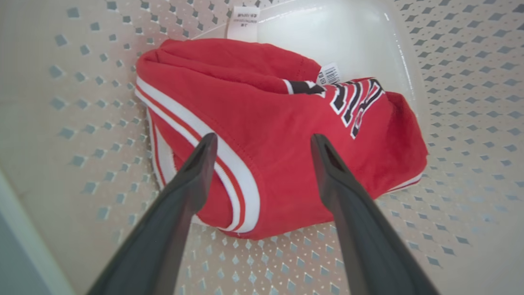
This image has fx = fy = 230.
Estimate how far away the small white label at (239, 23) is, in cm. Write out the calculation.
Real size ≈ 2.5 cm
Endpoints: (229, 22), (256, 25)
Size in pixels = √((256 − 229)² + (25 − 22)²) = 27 px
Distance = focal length × real size ÷ size in pixels = 230 × 2.5 ÷ 27 = 21.3 cm
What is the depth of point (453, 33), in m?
0.178
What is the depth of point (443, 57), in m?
0.192
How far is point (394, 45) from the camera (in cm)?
22.2
